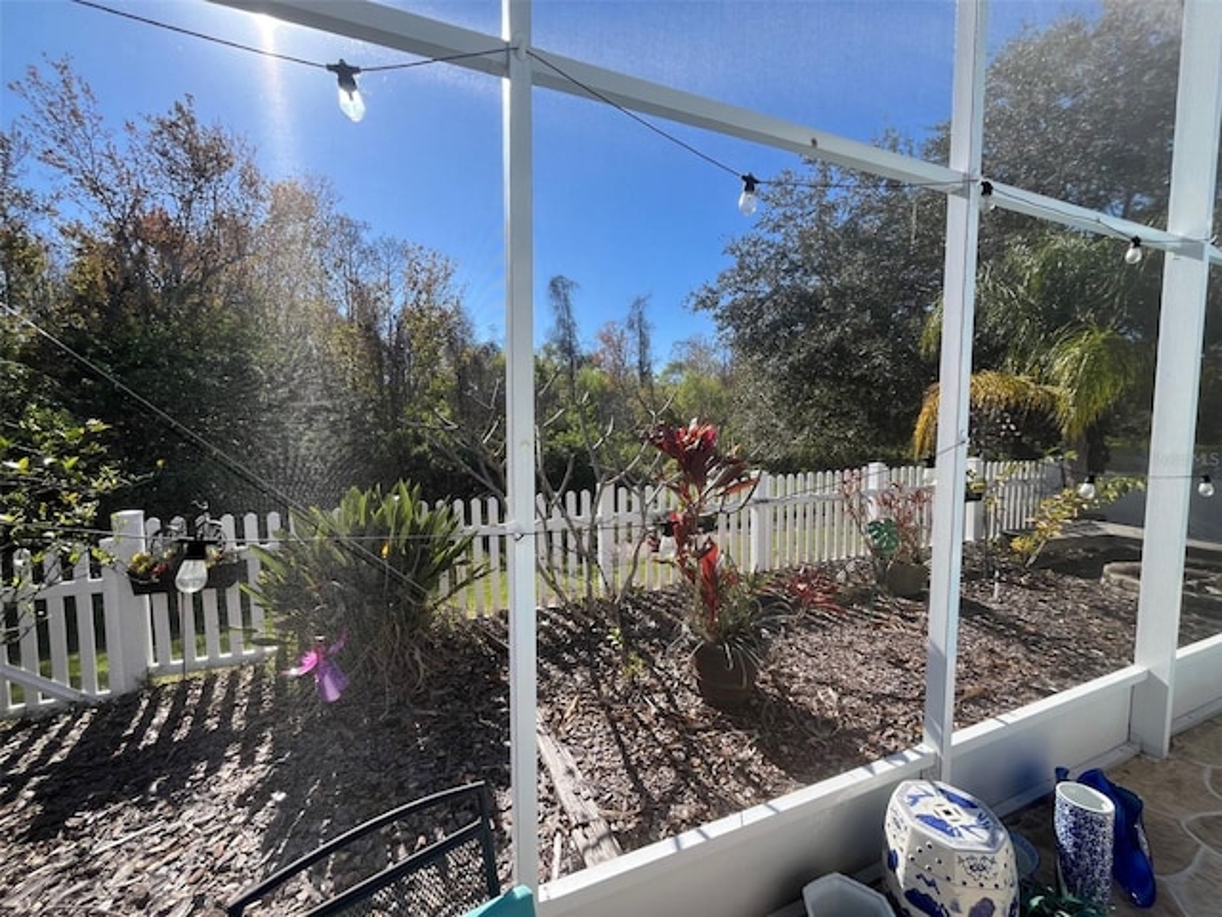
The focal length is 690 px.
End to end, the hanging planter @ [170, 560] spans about 0.53 meters.
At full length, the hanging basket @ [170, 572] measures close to 0.55 meters.
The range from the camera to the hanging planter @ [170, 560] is 3.26 meters.
